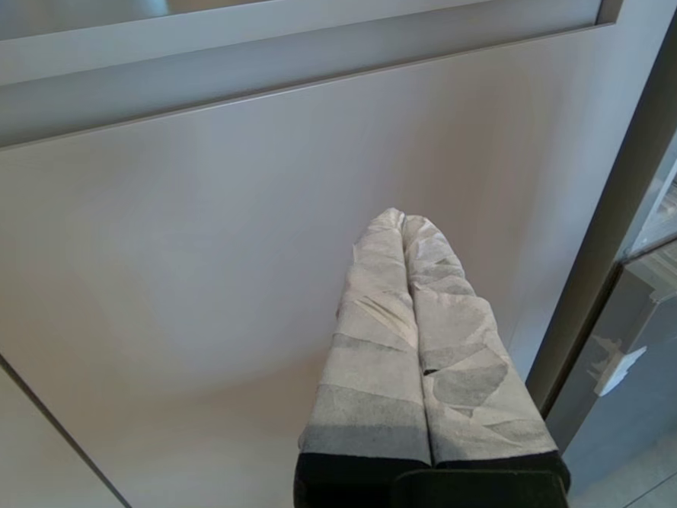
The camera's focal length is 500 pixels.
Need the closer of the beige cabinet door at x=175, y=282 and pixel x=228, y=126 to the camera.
pixel x=228, y=126
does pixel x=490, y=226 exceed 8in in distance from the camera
yes
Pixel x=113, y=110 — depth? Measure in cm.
approx. 24.7cm
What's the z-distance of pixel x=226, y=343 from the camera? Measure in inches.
approx. 15.2in
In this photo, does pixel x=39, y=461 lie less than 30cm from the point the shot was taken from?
no
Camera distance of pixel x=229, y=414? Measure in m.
approx. 0.445m
